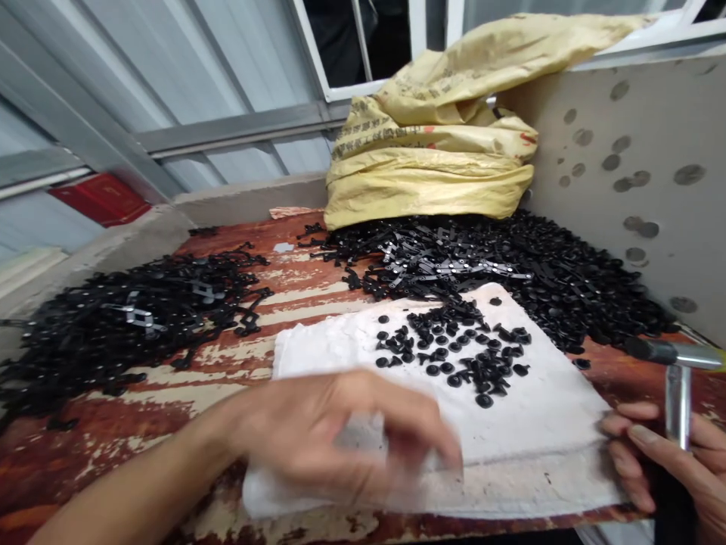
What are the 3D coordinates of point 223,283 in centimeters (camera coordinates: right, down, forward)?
(-29.3, 3.2, 52.3)

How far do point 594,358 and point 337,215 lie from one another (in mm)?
515

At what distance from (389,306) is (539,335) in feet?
0.647

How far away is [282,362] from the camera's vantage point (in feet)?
1.053

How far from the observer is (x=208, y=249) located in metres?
0.684

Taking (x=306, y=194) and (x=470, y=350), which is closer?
(x=470, y=350)

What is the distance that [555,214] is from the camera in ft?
1.385

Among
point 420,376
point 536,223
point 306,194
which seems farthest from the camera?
point 306,194

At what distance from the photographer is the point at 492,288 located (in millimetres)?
339

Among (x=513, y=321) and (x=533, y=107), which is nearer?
(x=513, y=321)

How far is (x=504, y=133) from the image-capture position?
0.380 meters

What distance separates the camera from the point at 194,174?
2.639 ft

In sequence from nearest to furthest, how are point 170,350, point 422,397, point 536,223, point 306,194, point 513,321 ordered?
point 422,397 < point 513,321 < point 170,350 < point 536,223 < point 306,194

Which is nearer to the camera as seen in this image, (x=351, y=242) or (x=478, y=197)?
(x=478, y=197)

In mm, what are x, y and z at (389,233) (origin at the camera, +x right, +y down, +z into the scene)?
(49, -94, 426)

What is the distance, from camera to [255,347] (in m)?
0.376

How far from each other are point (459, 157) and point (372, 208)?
191mm

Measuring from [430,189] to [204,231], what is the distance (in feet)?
2.359

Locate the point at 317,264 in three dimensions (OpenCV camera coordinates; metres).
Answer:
(-0.099, -0.023, 0.532)

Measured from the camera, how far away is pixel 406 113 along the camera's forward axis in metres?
0.430

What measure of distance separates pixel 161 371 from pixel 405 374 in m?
0.373

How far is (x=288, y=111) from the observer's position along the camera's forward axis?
0.659 m

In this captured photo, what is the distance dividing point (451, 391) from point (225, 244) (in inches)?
27.81
